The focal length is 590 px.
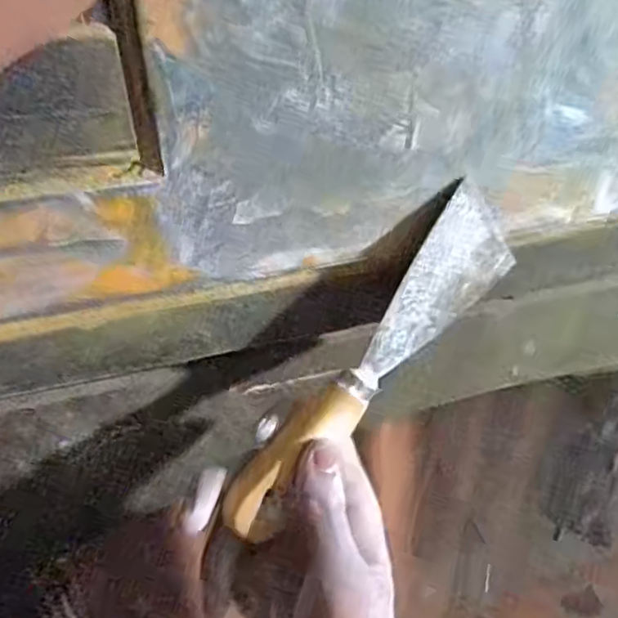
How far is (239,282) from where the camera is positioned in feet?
0.796

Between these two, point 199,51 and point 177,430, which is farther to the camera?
point 177,430

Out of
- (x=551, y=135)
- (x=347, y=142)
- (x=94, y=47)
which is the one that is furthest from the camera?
(x=551, y=135)

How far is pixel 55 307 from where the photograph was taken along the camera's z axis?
0.225 meters

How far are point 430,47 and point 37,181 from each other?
0.468ft

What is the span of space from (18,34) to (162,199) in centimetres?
7.8

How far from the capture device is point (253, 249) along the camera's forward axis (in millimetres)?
235

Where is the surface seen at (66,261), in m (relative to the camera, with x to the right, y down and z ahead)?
(-0.088, -0.017, 0.214)

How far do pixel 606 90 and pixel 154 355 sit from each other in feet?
0.708

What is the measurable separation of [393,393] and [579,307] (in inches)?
4.44

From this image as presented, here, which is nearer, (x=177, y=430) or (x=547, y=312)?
(x=177, y=430)

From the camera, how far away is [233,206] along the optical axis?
0.222 meters

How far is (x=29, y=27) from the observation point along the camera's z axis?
0.142 metres

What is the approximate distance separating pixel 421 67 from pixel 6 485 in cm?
26.0

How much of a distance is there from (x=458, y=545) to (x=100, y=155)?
6.620 ft

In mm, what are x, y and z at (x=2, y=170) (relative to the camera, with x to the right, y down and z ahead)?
(-101, -45, 194)

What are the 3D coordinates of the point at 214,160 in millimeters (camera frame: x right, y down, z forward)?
(-34, -53, 210)

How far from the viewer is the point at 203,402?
0.287m

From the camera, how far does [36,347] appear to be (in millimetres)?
236

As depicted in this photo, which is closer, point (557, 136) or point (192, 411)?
point (557, 136)

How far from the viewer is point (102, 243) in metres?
0.215

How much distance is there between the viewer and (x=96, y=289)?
0.227m

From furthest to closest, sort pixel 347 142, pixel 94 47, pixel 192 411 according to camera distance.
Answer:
pixel 192 411
pixel 347 142
pixel 94 47
